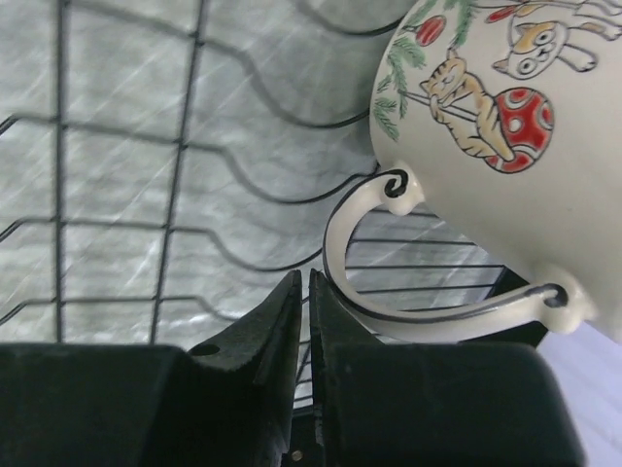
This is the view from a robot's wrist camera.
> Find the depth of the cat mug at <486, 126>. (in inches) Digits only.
4.7
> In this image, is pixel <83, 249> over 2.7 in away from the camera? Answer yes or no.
yes
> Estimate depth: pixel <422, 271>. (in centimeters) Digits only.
26.1
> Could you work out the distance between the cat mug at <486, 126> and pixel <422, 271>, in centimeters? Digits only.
15.6
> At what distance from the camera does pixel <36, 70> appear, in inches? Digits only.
5.0
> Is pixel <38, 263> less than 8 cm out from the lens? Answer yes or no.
no
